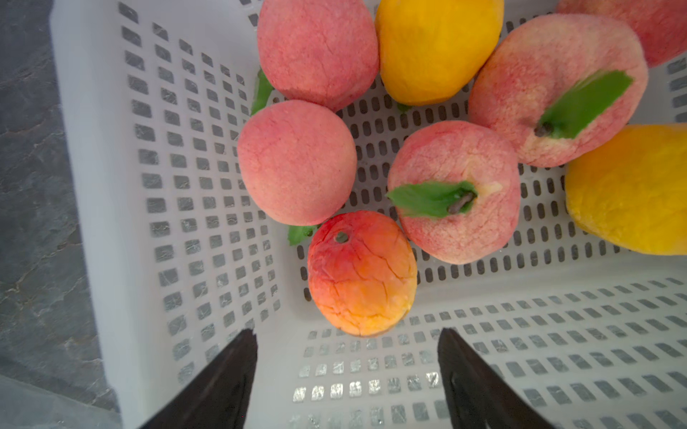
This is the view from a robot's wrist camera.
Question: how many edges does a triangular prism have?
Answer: A triangular prism has nine edges.

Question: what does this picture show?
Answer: A gripper's view into a white perforated basket holding pink, yellow and red-orange fruits that look artificial.

Question: Give me the direct distance from the basket among yellow fruit near (434, 45) to the spot at (407, 371). Tell me briefly.
Answer: Looks like 16.3 centimeters.

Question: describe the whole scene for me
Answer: A white plastic basket with slotted sides and bottom holds several pink peach-like fruits, a red-orange one and a couple of yellow ones. Some of the pink fruits have green leaves attached. Two dark gripper fingers reach in from the bottom edge, and a grey surface shows on the left.

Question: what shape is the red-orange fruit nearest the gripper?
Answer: It's roughly round, like a ball.

